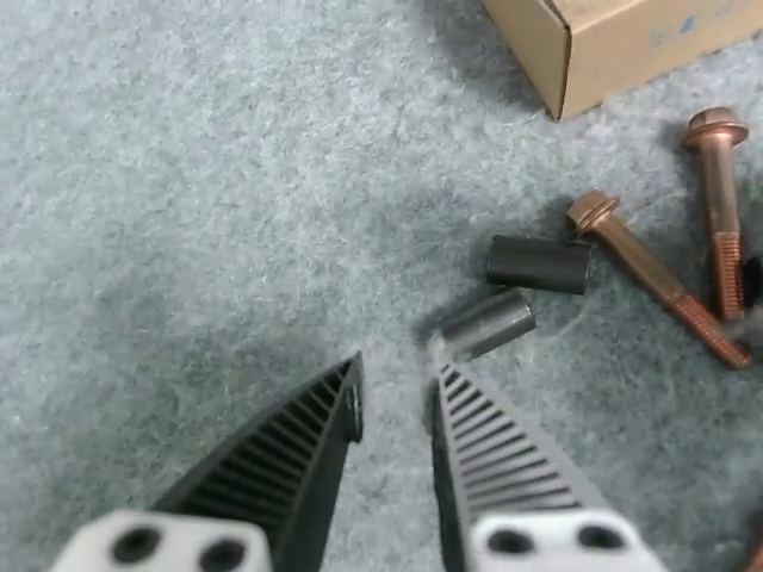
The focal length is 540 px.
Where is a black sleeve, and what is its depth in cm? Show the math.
Pixel: (487, 325)
Edges: (448, 345), (528, 305)
Apparent size = sqrt((528 - 448)^2 + (345 - 305)^2) = 89 px
Physical size: about 3.0 cm
Distance = focal length * physical size / apparent size = 540 * 3.0 / 89 = 18.2 cm
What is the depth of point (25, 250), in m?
0.26
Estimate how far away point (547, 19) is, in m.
0.18
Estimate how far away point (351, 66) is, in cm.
24.6
